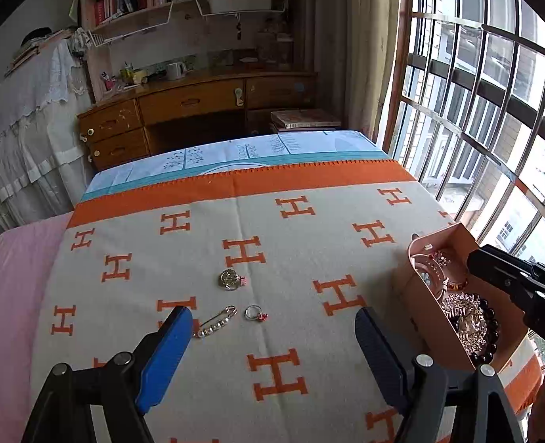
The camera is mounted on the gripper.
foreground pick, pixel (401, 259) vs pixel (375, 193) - Pixel (401, 259)
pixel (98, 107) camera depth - 844 millimeters
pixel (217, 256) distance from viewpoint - 283 millimeters
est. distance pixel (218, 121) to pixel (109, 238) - 980 millimeters
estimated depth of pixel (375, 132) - 736 millimeters
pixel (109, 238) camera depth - 310 millimeters
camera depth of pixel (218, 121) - 1136 millimeters
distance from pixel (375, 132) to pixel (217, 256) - 703 millimeters
